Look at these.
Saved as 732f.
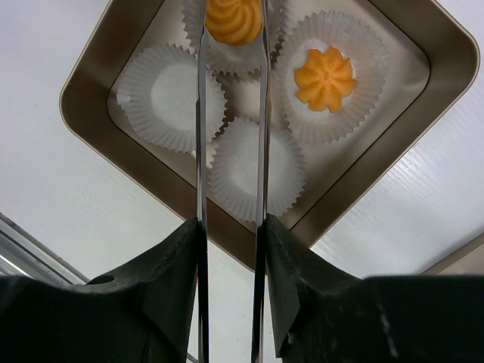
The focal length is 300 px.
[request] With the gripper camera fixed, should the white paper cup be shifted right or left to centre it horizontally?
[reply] left
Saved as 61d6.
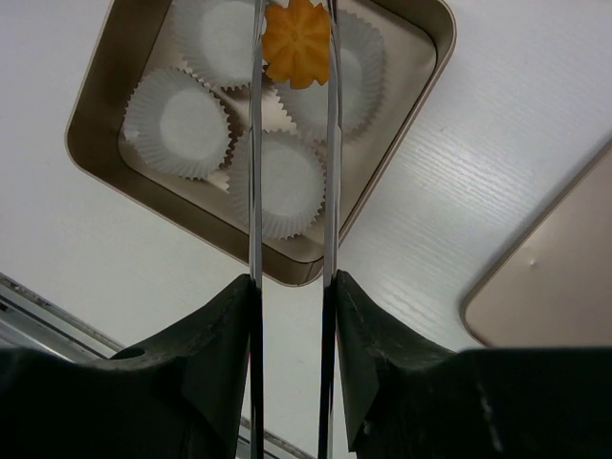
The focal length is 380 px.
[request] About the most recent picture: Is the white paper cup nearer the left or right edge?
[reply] left
